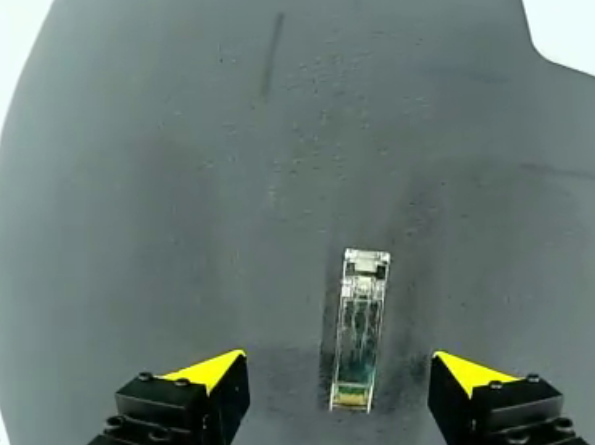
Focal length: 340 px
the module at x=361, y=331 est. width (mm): 16
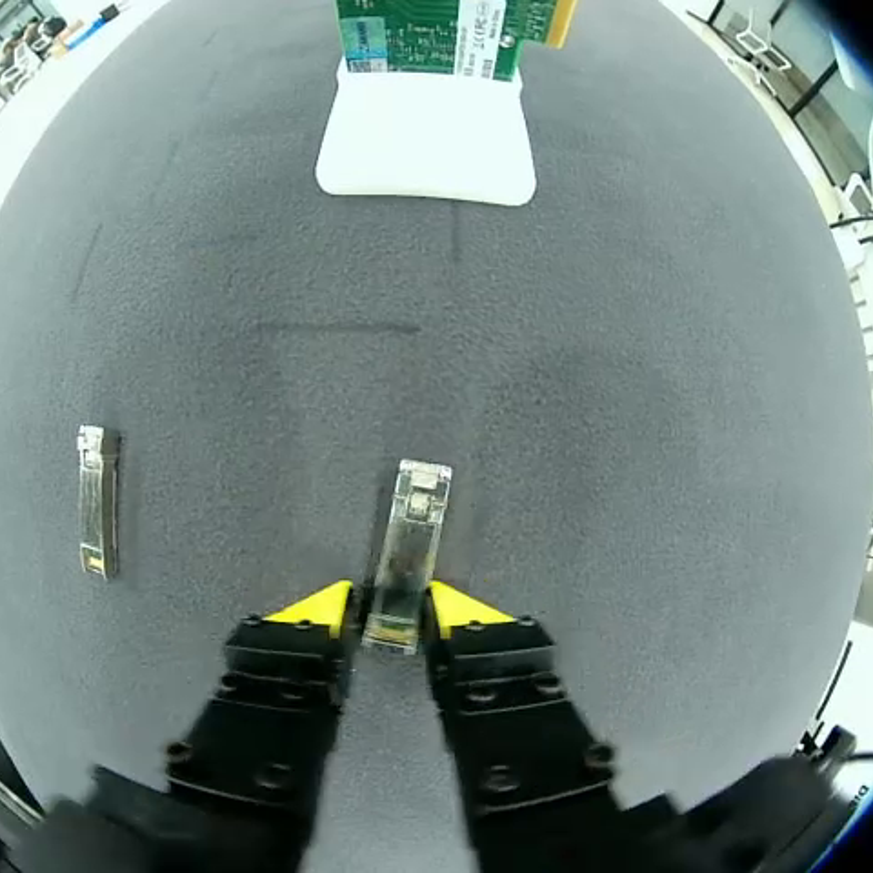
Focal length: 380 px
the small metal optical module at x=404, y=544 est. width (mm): 15
